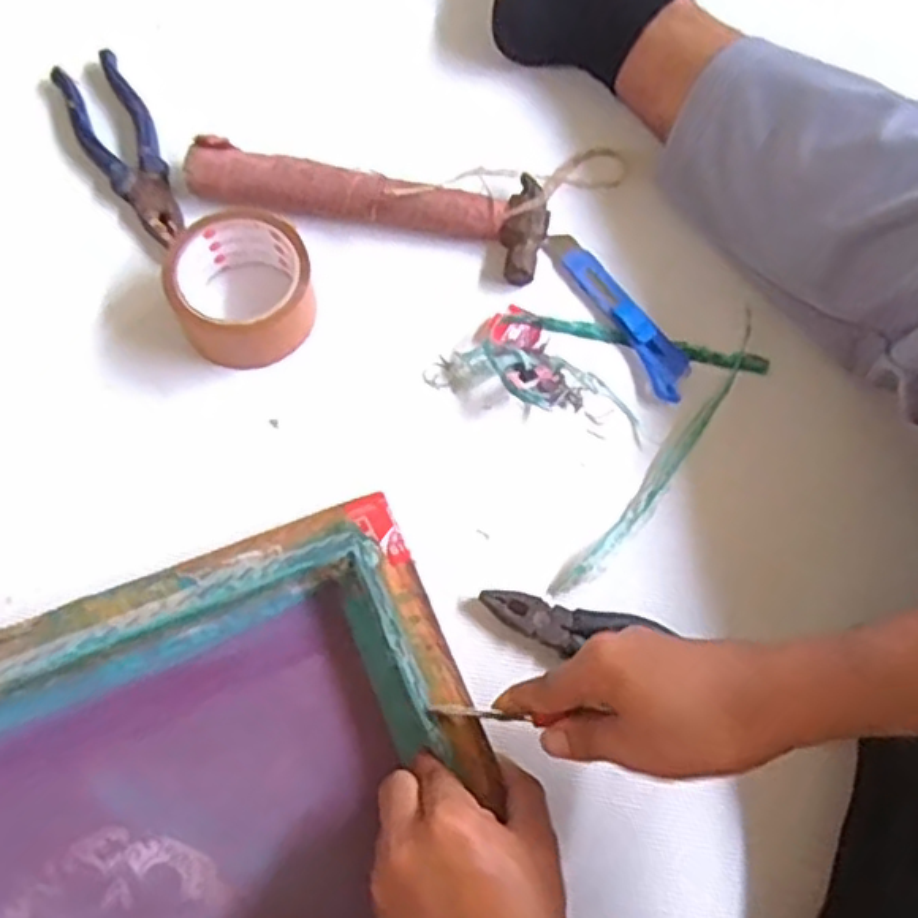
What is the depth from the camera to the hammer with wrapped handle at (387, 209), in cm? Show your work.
Edges: (193, 139), (546, 236)
Physical size parallel to the image plane ≈ 26.7 cm
Size in the image = √((546 − 193)² + (236 − 139)²) = 366 px
Focal length ≈ 890 px
Distance = focal length × physical size ÷ size in the image = 890 × 26.7 ÷ 366 = 64.9 cm
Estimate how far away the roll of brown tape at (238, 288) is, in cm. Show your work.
Edges: (238, 208), (238, 369)
Physical size parallel to the image plane ≈ 10.9 cm
Size in the image = 369 − 208 = 161 px
Distance = focal length × physical size ÷ size in the image = 890 × 10.9 ÷ 161 = 60.3 cm
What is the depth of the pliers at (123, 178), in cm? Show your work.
Edges: (99, 56), (183, 226)
Physical size parallel to the image plane ≈ 14.1 cm
Size in the image = √((183 − 99)² + (226 − 56)²) = 190 px
Distance = focal length × physical size ÷ size in the image = 890 × 14.1 ÷ 190 = 66.0 cm
